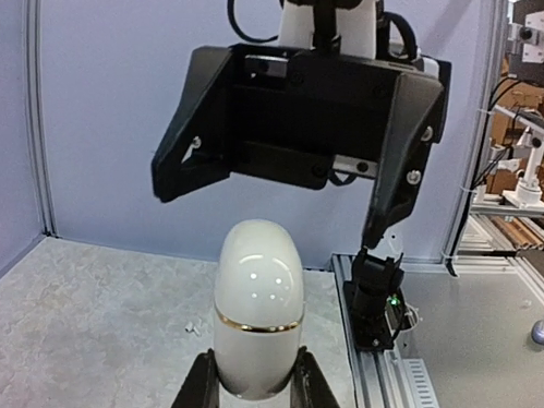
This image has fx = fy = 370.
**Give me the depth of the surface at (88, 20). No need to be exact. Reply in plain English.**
Looks like 26 in.

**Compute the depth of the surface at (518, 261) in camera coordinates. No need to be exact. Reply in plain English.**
Approximately 35 in.

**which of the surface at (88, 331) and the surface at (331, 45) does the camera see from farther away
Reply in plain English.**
The surface at (88, 331) is the more distant one.

